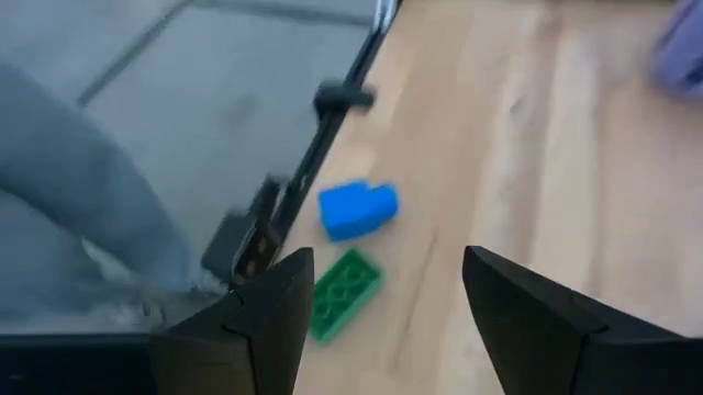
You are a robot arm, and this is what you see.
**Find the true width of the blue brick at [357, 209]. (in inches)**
Just about 1.6 inches.

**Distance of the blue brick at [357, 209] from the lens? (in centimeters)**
Maybe 26.1 centimeters.

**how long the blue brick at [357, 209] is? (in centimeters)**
That's around 6.0 centimeters.

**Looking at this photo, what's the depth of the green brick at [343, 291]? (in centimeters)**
24.0 centimeters.

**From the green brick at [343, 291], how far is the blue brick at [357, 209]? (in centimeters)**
Estimated: 6.0 centimeters.

